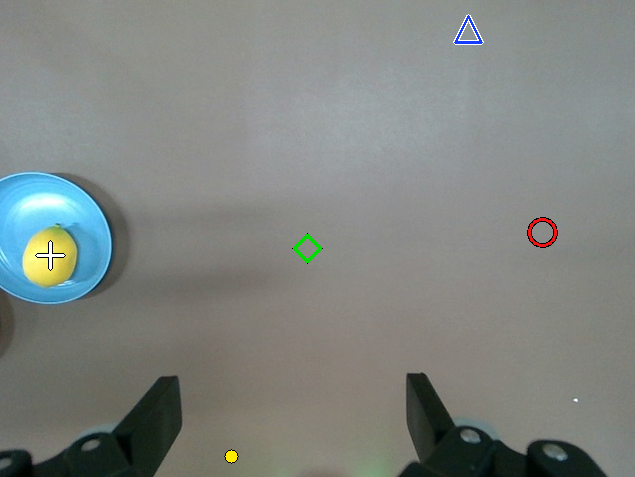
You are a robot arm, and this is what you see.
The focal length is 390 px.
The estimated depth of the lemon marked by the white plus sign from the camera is 53.0 cm.
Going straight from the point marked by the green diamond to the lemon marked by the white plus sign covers 36.7 cm.
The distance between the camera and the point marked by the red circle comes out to 63.0 cm.
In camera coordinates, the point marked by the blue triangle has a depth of 55.9 cm.
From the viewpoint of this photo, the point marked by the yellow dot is 68.8 cm away.
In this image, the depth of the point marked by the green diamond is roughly 61.5 cm.
